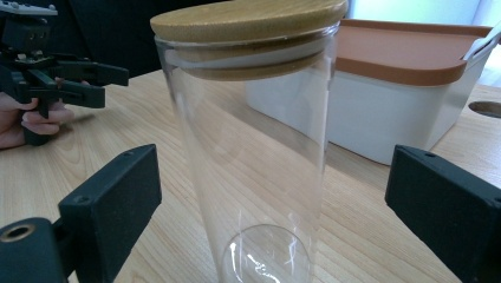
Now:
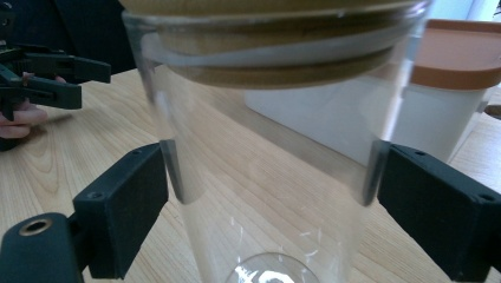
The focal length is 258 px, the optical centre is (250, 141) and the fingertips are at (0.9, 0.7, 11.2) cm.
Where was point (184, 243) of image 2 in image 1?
[193, 217]
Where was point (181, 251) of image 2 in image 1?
[190, 224]
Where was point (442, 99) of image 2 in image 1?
[413, 95]
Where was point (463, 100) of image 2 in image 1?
[431, 95]
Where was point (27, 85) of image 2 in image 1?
[61, 88]
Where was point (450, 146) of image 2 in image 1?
[426, 137]
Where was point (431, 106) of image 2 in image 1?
[404, 101]
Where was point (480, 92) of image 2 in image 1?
[443, 87]
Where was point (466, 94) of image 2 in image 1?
[432, 90]
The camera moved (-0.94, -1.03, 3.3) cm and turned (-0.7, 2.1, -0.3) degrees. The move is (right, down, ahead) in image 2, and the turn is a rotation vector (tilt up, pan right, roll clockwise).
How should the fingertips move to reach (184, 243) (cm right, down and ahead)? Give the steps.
Match in image 1: (193, 217)
Lens distortion: small
With the camera's turn undone = (193, 217) rotated by (0.7, -2.1, 0.3) degrees = (183, 214)
Parallax in y = 214 - 243 = -29 px
Pixels from centre = 214 - 141 = 73 px
Depth = (focal length * move down - pixels from centre * move ahead) / parallax = (258 * (-1.03) - 73 * 3.3) / (-29) = (-265.74 - 240.9) / (-29) = -506.64 / (-29) = 17.5 cm
Right of the camera = (x - centre x) * depth / focal length = (184 - 250) * 17.5 / 258 = -4.5 cm
Down from the camera = (y - centre y) * depth / focal length = (243 - 141) * 17.5 / 258 = 6.9 cm
From the fingertips = (right, down, depth) - fingertips = (-4.5, 6.9, 17.5) - (0.9, 0.7, 11.2) = (-5.4, 6.2, 6.3) cm
Is that point where the fingertips would close? no
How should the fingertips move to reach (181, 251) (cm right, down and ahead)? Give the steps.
Match in image 1: (190, 224)
Lens distortion: small
With the camera's turn undone = (190, 224) rotated by (0.7, -2.1, 0.3) degrees = (180, 221)
Parallax in y = 221 - 251 = -30 px
Pixels from centre = 221 - 141 = 80 px
Depth = (focal length * move down - pixels from centre * move ahead) / parallax = (258 * (-1.03) - 80 * 3.3) / (-30) = (-265.74 - 264) / (-30) = -529.74 / (-30) = 17.7 cm
Right of the camera ~ -4.7 cm
Down from the camera ~ 7.7 cm
From the fingertips = (right, down, depth) - fingertips = (-4.7, 7.7, 17.7) - (0.9, 0.7, 11.2) = (-5.6, 7.0, 6.5) cm
Is that point where the fingertips would close? no
